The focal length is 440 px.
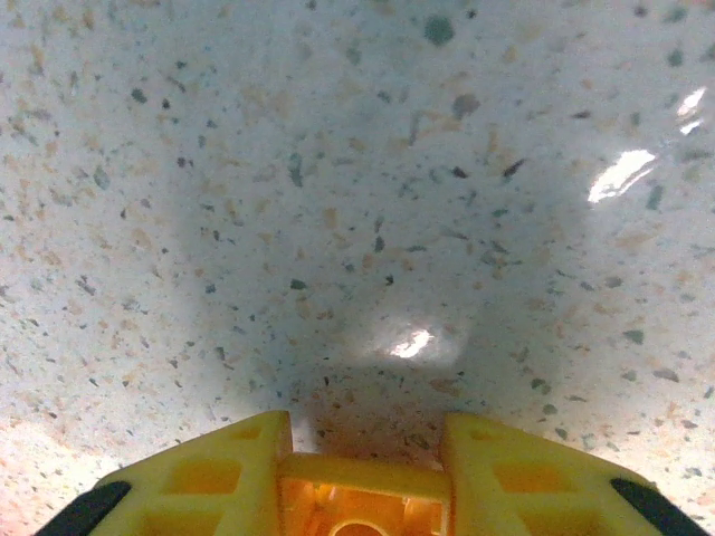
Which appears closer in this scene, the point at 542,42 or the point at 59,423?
the point at 542,42

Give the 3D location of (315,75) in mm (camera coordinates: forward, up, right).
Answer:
(60, 27, -6)

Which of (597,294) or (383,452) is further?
(383,452)

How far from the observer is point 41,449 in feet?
0.385

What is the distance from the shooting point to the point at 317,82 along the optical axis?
6.1 centimetres

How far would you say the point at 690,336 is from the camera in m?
0.068

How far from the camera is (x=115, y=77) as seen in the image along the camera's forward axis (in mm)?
66

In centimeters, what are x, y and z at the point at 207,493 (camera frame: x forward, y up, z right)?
(7.1, -3.6, -2.5)

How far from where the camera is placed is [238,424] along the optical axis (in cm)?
8.2

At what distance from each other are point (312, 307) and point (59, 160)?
0.165 feet

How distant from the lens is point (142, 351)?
92 mm

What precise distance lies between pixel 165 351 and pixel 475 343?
0.063m

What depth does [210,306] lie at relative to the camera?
0.083 meters

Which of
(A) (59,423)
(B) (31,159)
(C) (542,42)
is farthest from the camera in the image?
(A) (59,423)

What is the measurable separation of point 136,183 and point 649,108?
77mm

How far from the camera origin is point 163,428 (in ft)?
0.339

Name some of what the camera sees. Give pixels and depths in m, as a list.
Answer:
- orange lego [363, 504]: 0.087 m

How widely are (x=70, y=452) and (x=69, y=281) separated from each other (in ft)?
0.189
